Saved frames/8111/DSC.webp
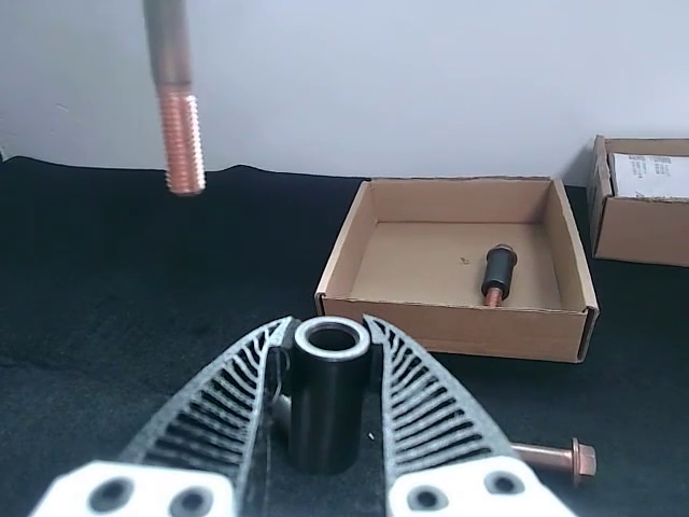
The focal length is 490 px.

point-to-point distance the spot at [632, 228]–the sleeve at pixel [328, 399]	11.5 in.
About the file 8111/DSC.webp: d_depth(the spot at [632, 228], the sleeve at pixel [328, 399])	8.2 in.
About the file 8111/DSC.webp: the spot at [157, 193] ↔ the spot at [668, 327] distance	18.8 in.
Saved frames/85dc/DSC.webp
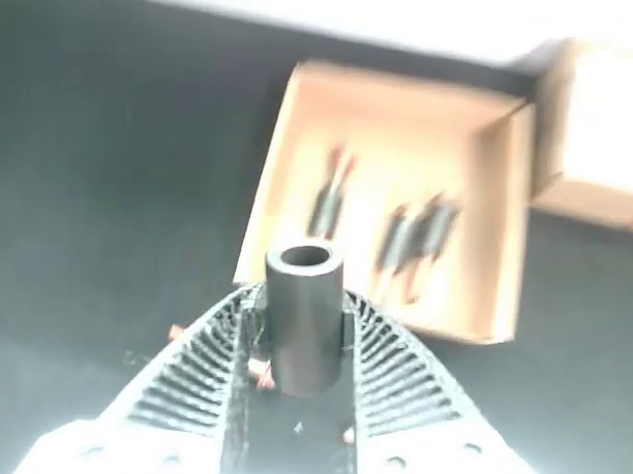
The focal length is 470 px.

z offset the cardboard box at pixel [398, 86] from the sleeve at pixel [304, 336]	7.5 in.
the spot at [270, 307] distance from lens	4.7 in.
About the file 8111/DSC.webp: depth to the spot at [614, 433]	9.5 in.
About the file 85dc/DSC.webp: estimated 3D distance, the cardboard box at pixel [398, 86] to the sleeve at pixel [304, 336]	9.2 in.
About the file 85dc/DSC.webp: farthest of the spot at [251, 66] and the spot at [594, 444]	The spot at [251, 66].
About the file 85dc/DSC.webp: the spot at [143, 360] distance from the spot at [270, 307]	9.1 in.
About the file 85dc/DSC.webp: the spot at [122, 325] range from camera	12.8 in.
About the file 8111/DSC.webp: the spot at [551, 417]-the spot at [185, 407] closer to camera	The spot at [185, 407].
